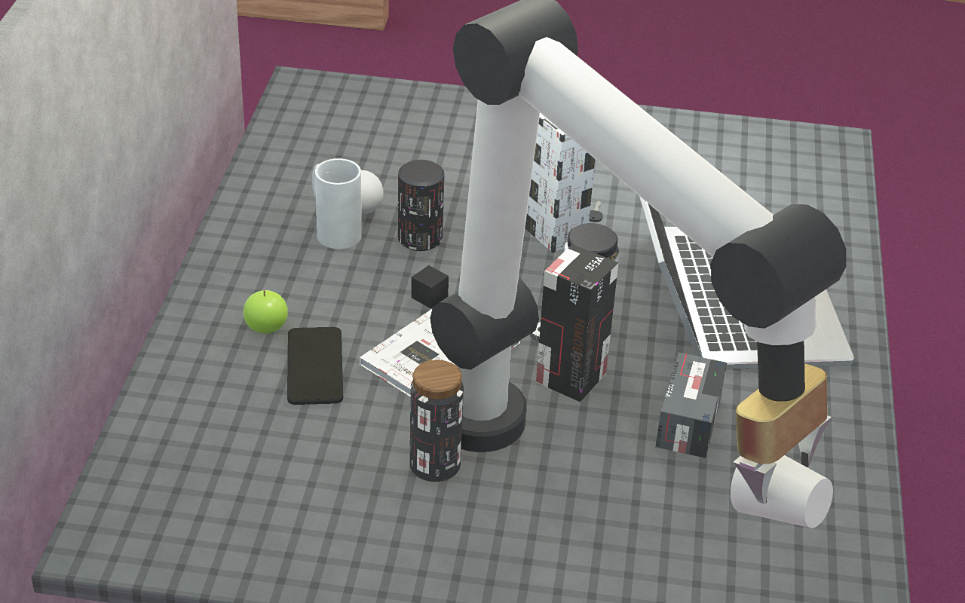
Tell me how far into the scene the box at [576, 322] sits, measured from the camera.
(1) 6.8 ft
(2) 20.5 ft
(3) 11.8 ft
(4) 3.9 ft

(1) 6.8 ft

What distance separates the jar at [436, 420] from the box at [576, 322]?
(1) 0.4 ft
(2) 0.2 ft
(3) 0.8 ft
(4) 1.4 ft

(3) 0.8 ft

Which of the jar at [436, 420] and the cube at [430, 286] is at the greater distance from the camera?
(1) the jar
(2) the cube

(2) the cube

